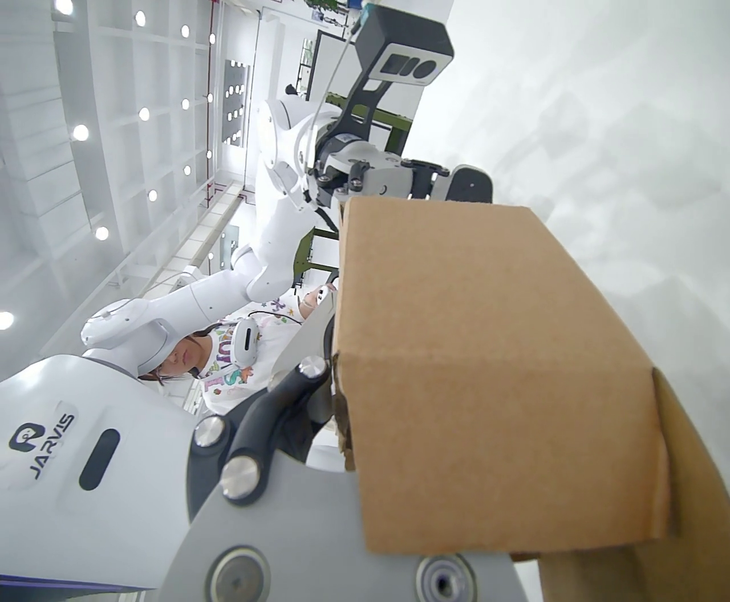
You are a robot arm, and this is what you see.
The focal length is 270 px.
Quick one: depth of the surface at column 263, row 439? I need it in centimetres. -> Around 6.2 cm.
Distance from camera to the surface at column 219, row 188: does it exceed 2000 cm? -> Nope
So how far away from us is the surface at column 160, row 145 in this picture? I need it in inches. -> 195.2 in.
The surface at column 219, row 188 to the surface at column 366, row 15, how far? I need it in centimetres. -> They're about 748.5 cm apart.
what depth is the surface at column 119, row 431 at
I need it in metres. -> About 0.322 m from the camera.
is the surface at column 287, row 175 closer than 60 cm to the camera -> Yep
